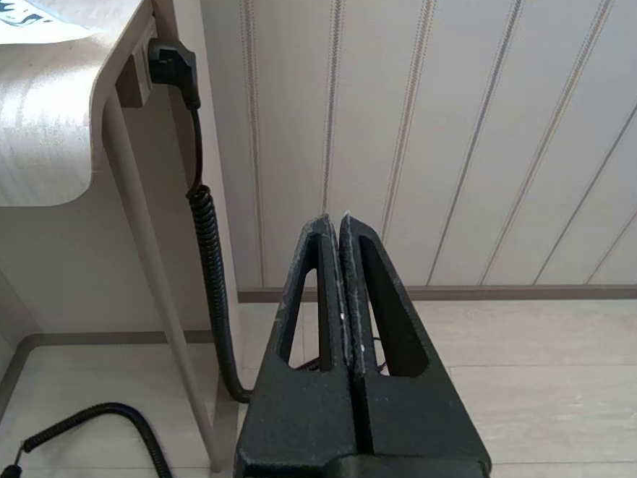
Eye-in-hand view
Q1. From the camera, how far is pixel (132, 308) in mm? Just the number.
A1. 1035

Q2. From the camera, how far is pixel (508, 93) in mm? Just the number.
A2. 751

Q3. From the camera, how far is pixel (165, 410) in mm? Just the number.
A3. 1003

Q4. From the camera, how far is pixel (415, 157) in mm? Just the number.
A4. 843

Q5. From the camera, how far is pixel (246, 319) in mm? Just the number.
A5. 1123

Q6. From the camera, how far is pixel (554, 465) in mm? Just the number.
A6. 893

Q7. distance from camera to pixel (32, 469) in mm? Just the number.
A7. 916

